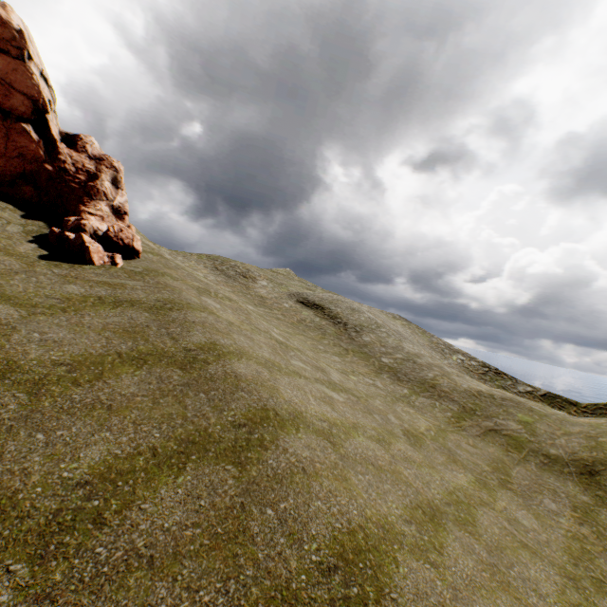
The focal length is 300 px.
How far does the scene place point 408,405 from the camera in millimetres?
18641

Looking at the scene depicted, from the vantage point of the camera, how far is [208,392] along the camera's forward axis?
25.1ft

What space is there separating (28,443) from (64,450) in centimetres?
57

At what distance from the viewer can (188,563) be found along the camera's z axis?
4406 millimetres

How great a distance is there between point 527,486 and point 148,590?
1557 centimetres

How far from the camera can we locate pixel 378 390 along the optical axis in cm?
1916

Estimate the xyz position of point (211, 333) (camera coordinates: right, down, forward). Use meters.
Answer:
(-3.16, 1.03, 10.49)

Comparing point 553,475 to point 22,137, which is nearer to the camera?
point 22,137

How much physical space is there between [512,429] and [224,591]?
19.5 m

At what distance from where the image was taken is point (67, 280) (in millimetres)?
10156

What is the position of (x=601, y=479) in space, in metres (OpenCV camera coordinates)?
(13.88, 8.19, 14.12)

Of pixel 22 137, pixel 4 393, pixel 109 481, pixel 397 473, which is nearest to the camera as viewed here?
pixel 109 481

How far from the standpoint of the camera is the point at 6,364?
637 cm

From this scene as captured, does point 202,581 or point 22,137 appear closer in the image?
point 202,581

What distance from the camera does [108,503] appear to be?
4785mm

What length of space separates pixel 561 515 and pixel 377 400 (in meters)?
8.21

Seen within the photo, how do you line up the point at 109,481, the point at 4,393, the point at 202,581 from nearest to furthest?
the point at 202,581
the point at 109,481
the point at 4,393

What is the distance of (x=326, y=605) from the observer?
4484mm

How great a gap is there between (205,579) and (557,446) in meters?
20.0

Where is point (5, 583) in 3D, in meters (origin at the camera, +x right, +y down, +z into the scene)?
(-3.63, 3.41, 3.70)

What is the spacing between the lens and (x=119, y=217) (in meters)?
16.3

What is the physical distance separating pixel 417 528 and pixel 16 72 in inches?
866
